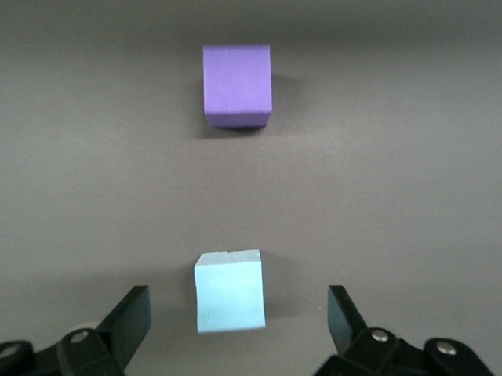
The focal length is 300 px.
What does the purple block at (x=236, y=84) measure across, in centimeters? roughly 6.4 centimetres
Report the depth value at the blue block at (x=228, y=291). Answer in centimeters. roughly 27.4 centimetres
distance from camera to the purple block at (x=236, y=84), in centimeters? roughly 28.5 centimetres
